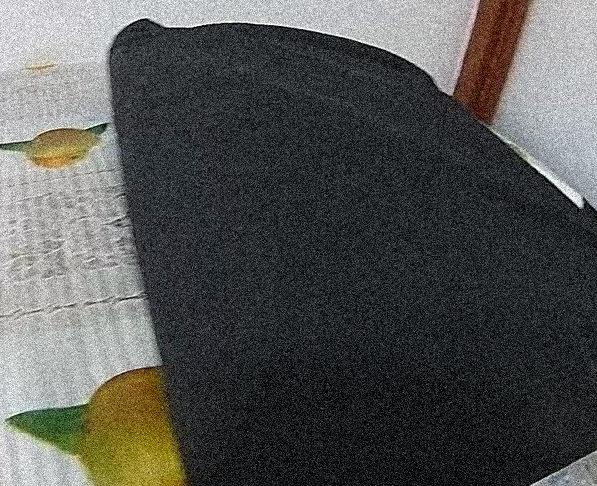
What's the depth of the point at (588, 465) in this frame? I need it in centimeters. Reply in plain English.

I'd estimate 18 cm.

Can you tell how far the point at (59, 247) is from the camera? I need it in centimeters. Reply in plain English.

It's roughly 21 cm from the lens.

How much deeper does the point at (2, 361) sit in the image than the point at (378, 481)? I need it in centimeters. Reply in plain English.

By about 5 cm.

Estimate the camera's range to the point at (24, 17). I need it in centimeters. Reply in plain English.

42 cm from the camera.

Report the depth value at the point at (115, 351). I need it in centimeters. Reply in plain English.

That's 17 cm.

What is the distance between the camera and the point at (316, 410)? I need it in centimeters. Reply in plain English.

Somewhere near 11 cm.

